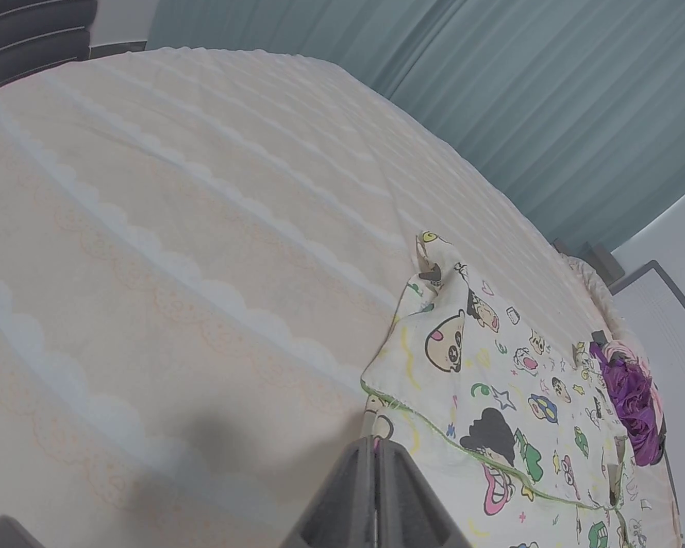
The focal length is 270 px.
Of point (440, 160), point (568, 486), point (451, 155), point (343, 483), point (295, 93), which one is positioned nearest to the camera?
point (343, 483)

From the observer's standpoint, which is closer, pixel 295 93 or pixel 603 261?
pixel 295 93

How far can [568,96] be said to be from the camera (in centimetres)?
92.6

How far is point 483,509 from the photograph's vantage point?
4.19 inches

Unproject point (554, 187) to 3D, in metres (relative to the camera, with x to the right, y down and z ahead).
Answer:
(1.180, -0.534, 1.225)

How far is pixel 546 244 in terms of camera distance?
99.2cm

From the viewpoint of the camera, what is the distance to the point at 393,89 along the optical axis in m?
1.201

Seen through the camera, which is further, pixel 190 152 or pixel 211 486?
pixel 190 152

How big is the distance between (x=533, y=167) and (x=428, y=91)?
2.255ft

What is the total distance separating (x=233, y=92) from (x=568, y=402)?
612 millimetres

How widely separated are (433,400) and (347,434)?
55 millimetres

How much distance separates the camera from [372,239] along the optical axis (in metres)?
0.252

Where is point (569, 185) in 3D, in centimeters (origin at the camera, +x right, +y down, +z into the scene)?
(126.6, -55.3, 118.6)

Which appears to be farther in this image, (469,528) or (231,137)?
(231,137)

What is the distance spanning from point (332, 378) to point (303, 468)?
0.050 m

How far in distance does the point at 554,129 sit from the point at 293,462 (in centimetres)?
168.1

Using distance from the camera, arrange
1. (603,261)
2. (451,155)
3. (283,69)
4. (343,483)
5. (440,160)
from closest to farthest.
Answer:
(343,483) < (283,69) < (440,160) < (451,155) < (603,261)

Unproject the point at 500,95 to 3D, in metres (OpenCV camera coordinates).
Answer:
(0.734, -0.904, 1.055)

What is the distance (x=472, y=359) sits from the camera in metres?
0.204

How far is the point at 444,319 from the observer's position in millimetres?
177

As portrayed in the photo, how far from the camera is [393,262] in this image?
0.801ft

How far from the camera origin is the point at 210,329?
4.94 inches

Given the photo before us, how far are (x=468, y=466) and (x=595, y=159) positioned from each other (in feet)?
5.824
